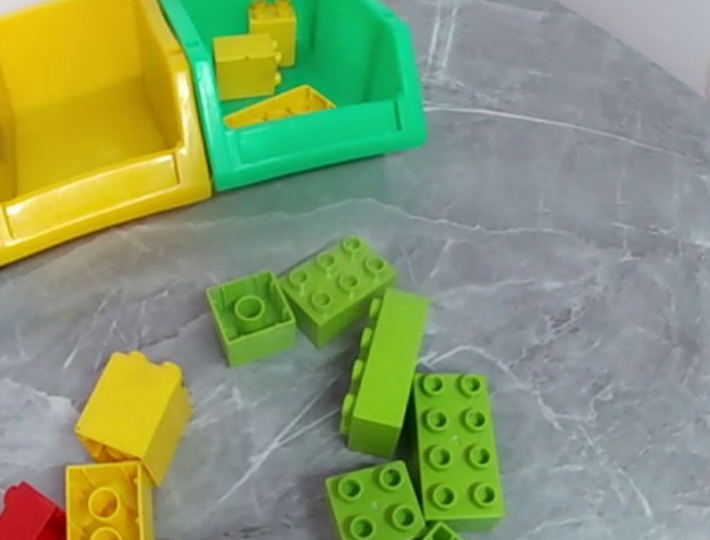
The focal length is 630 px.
the point at 447,485 observed depth (cm)	22
loose green bricks position in the image	458,445
est. distance the table near 709,317 to the point at 562,465 (cm)	14
the point at 667,15 range from camera (cm)	53
